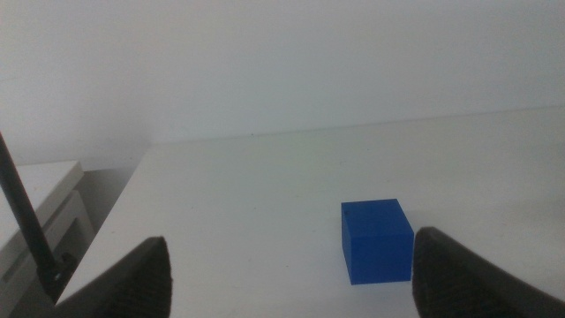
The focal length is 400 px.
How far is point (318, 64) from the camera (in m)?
0.60
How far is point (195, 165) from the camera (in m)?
0.59
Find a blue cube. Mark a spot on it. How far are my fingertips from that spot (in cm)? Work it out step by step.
Where the fingertips would meet: pixel (295, 263), depth: about 11.9 cm
Blue cube: pixel (377, 233), depth: about 32.6 cm
Forward = object depth - fingertip depth = 32.6 - 11.9 = 20.7 cm
Right of the fingertips: about 7.4 cm
Down from the fingertips: about 3.0 cm
Distance = sqrt(forward^2 + right^2 + down^2) = sqrt(20.7^2 + 7.4^2 + 3.0^2) = 22.2 cm
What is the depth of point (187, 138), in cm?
65.5
